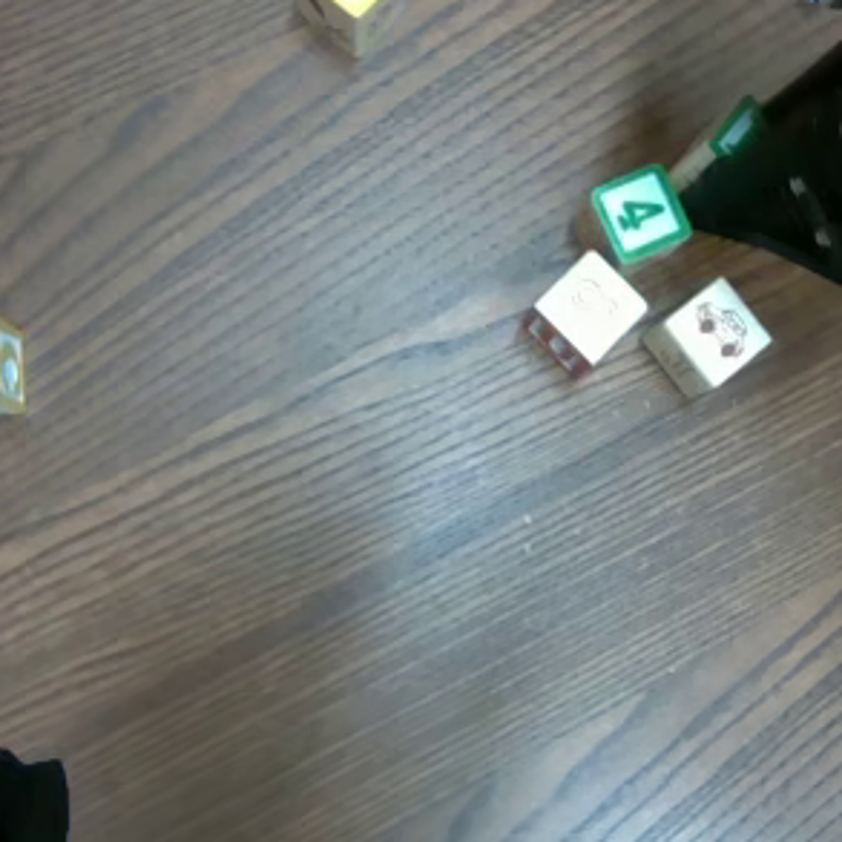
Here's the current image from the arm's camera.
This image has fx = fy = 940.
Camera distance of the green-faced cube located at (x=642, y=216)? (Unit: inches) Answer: Looks like 13.2 in.
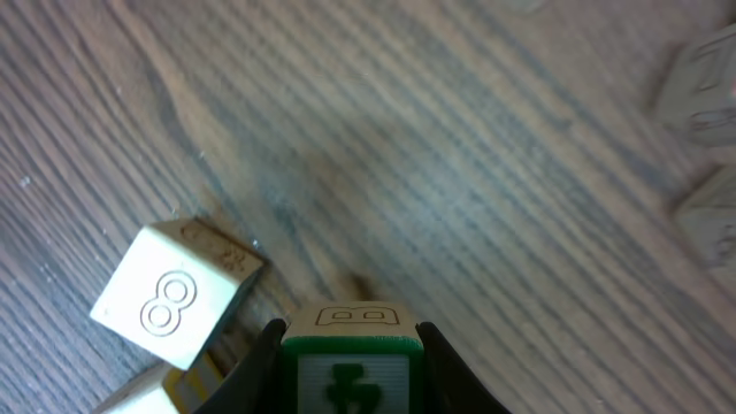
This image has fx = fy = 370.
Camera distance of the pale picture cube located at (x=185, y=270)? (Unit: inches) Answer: Looks like 3.9 in.
